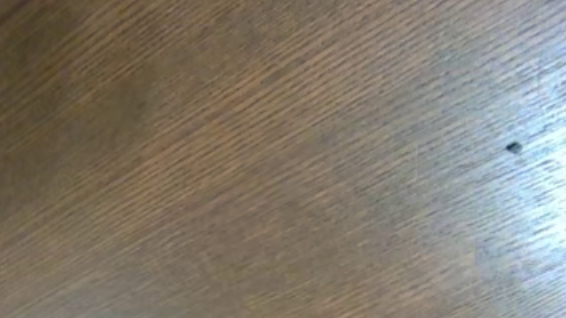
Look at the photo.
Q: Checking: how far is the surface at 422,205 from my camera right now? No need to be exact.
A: 21 centimetres
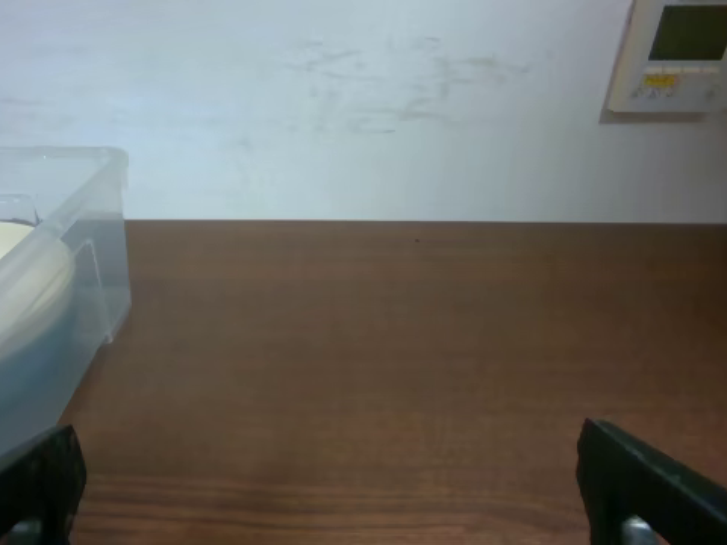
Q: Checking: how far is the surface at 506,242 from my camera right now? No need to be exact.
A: 59 centimetres
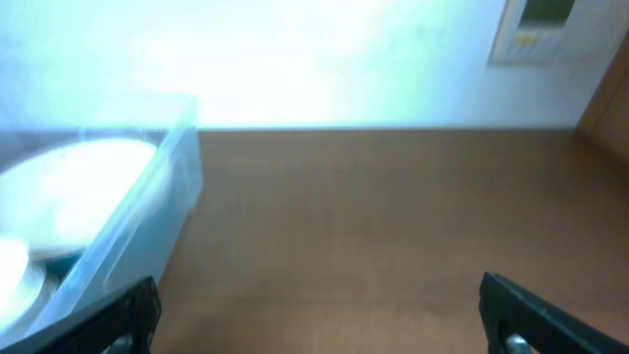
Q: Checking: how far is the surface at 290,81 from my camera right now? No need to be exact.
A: 62 centimetres
